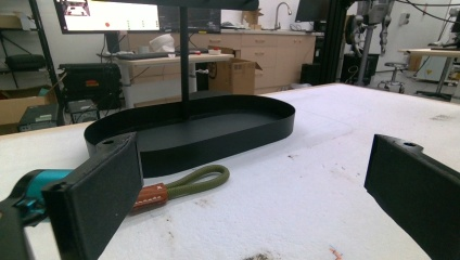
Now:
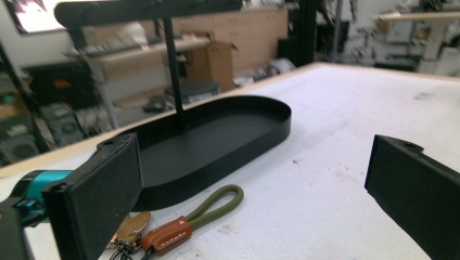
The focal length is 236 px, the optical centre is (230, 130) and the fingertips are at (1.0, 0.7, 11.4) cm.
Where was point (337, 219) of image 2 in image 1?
[322, 209]
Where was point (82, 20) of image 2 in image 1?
out of view
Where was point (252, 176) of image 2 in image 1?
[243, 162]
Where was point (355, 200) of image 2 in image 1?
[345, 196]
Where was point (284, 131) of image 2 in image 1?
[285, 130]
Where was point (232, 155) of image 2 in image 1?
[225, 139]
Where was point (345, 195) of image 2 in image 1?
[335, 190]
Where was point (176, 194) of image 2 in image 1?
[162, 165]
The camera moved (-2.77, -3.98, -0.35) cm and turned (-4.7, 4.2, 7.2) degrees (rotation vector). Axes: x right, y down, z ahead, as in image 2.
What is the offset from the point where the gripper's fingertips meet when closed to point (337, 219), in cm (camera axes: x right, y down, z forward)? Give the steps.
Same point in image 1: (322, 209)
Lens distortion: small
With the camera's turn undone = (322, 209) rotated by (4.7, -4.2, -7.2) degrees = (308, 176)
Shift in y = 176 - 219 = -43 px
Pixels from centre = 176 - 130 = 46 px
Depth = (focal length * move down - pixels from centre * move ahead) / shift = (236 * (-3.98) - 46 * (-0.35)) / (-43) = (-939.28 - (-16.1)) / (-43) = -923.18 / (-43) = 21.5 cm
Right of the camera ~ 9.9 cm
Down from the camera ~ 8.2 cm
Offset = (right, down, depth) - fingertips = (9.9, 8.2, 21.5) - (1.0, 0.7, 11.4) = (8.9, 7.5, 10.1) cm
Would the fingertips close on that exact spot? no
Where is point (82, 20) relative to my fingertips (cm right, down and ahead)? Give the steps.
Same point in image 1: out of view, so can't triangulate
Depth ~ 24.3 cm
Right of the camera ~ -15.3 cm
Down from the camera ~ -11.5 cm
Offset = (right, down, depth) - fingertips = (-15.3, -11.5, 24.3) - (1.0, 0.7, 11.4) = (-16.3, -12.2, 12.9) cm
Would the fingertips close on that exact spot? no
